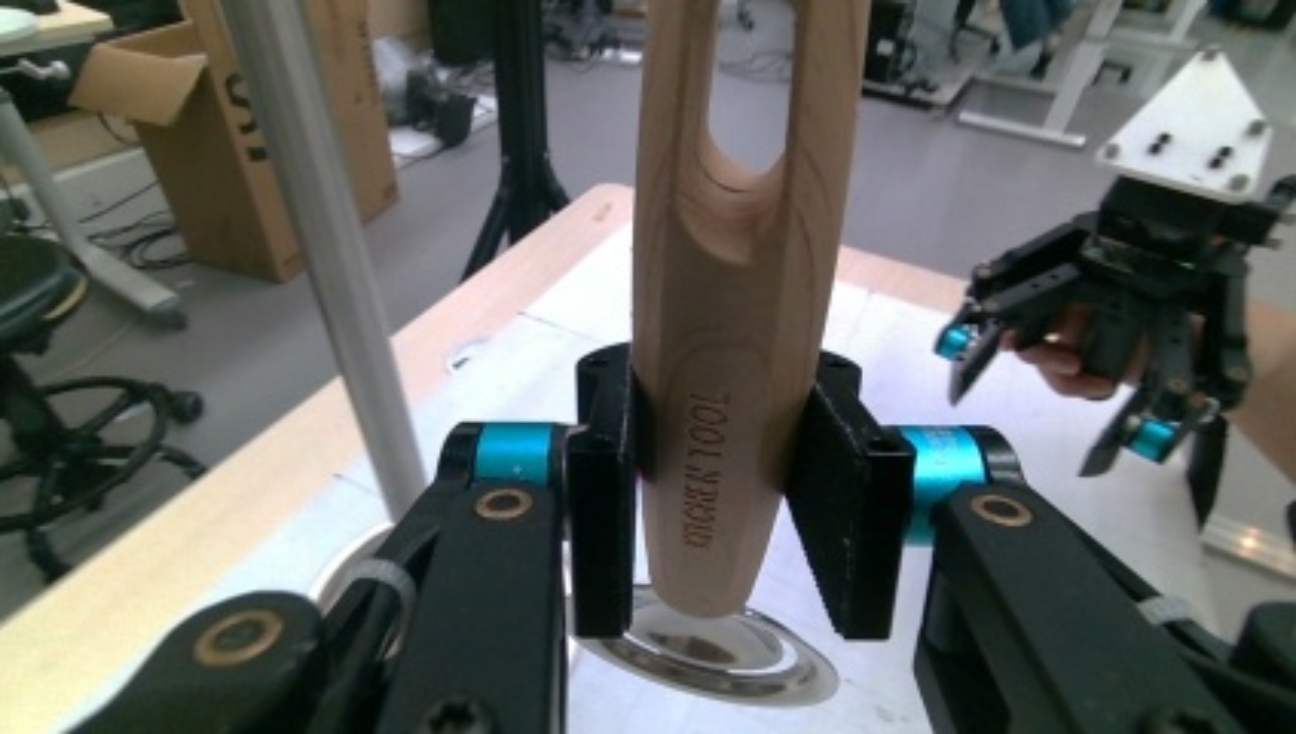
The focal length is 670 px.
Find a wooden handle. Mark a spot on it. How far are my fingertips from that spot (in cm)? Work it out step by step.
Where the fingertips would meet: pixel (704, 411), depth ≈ 11.4 cm
Wooden handle: pixel (735, 227), depth ≈ 7.9 cm
Forward = object depth − fingertip depth = 7.9 − 11.4 = -3.5 cm
Right of the fingertips ≈ 0.1 cm
Down from the fingertips ≈ -2.4 cm
Straight-line distance = √(forward² + right² + down²) = √((-3.5)² + 0.1² + (-2.4)²) = 4.2 cm
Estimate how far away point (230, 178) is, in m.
1.45
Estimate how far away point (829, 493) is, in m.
0.09
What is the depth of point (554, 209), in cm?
150.4
